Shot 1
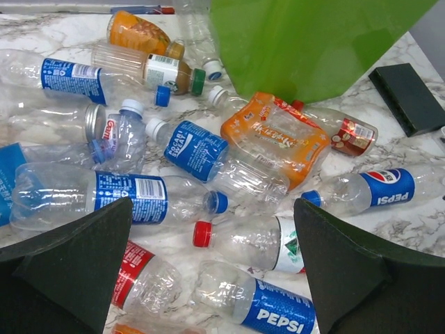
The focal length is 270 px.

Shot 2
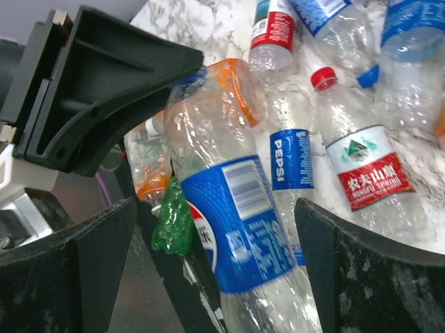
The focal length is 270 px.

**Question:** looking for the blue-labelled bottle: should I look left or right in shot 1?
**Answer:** Left

